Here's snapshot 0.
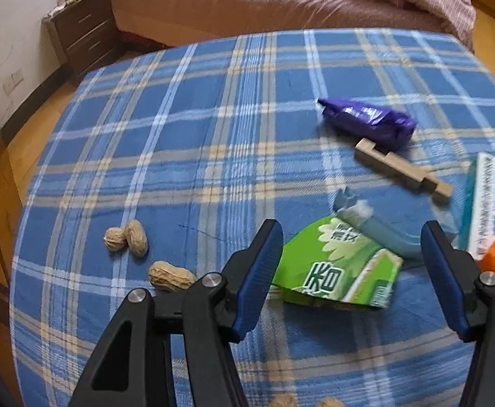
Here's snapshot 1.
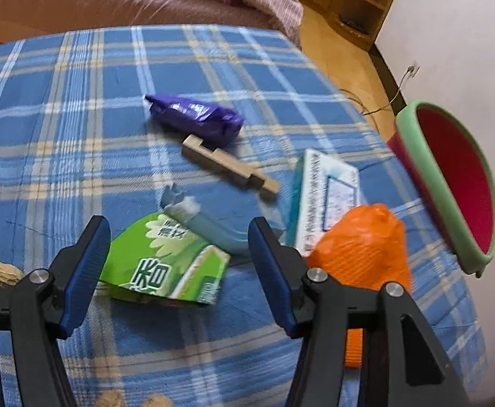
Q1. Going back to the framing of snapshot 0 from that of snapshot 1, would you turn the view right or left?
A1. Left

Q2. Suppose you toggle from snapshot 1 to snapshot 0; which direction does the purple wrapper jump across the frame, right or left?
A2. Right

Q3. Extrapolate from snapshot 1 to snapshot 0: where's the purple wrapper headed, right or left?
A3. Right

